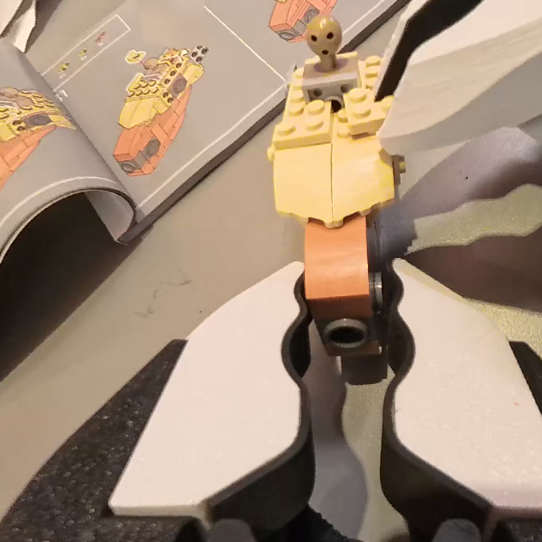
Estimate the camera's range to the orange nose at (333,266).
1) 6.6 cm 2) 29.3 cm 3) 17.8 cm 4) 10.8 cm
4
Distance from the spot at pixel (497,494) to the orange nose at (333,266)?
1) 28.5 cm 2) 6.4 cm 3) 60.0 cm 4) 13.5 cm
2
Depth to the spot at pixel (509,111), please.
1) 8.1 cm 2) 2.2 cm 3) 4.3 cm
1
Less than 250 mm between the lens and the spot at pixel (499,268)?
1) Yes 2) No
1
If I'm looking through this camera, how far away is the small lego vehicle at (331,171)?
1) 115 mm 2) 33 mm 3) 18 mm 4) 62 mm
1
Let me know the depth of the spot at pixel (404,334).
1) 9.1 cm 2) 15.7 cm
1
